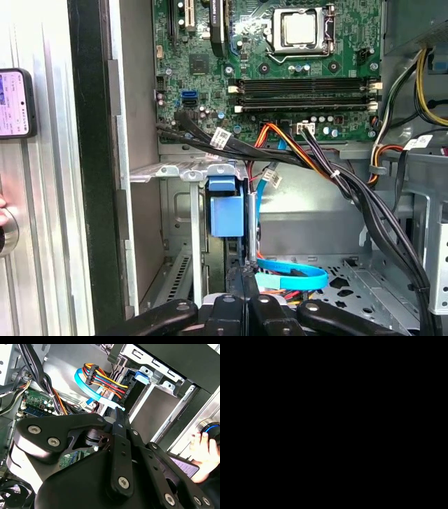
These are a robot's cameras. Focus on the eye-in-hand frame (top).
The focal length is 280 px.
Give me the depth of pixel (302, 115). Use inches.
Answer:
Its depth is about 11.8 in.
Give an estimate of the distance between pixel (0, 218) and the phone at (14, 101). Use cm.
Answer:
Straight line: 14.2 cm.
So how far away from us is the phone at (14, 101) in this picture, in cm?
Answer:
31.8 cm from the camera.
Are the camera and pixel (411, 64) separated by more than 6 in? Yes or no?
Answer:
Yes.
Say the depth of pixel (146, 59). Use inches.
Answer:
Close to 10.8 in.
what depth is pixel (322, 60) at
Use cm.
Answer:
Roughly 29.8 cm.
